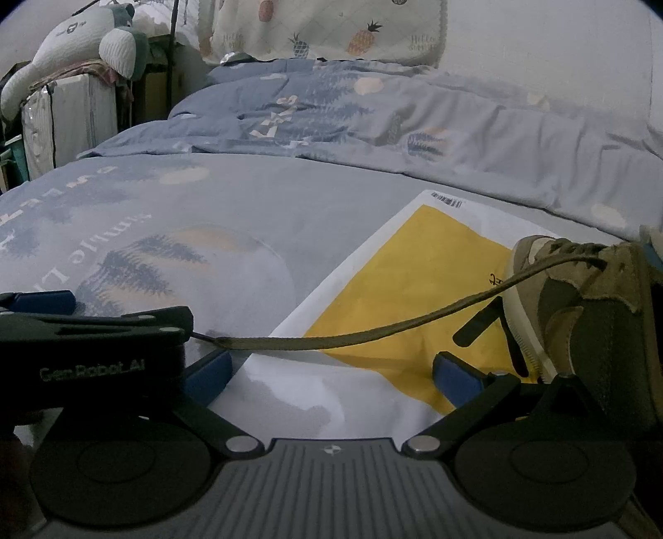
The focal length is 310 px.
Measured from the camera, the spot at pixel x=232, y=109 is 32.6 inches away.
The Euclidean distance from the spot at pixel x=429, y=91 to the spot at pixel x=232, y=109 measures 23.2 inches.
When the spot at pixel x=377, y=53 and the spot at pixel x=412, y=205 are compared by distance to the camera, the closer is the spot at pixel x=412, y=205.
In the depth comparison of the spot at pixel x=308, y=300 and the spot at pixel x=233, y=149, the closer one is the spot at pixel x=308, y=300.
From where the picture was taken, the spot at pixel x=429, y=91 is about 26.0 inches away.
